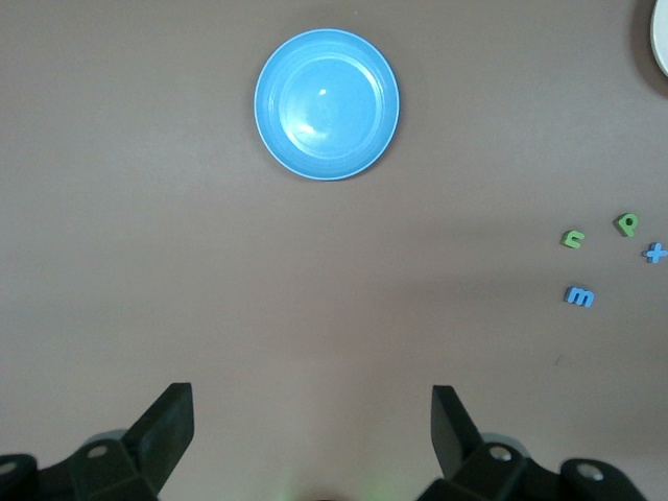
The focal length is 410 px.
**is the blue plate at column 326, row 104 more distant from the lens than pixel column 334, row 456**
Nope

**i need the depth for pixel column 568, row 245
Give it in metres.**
It's 0.599 m away.

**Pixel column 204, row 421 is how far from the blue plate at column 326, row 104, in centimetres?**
Roughly 53.7 cm.

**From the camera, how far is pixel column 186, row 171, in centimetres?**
It's 59.6 cm away.

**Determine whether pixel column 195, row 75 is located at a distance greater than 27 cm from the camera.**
Yep

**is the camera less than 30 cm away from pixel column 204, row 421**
Nope

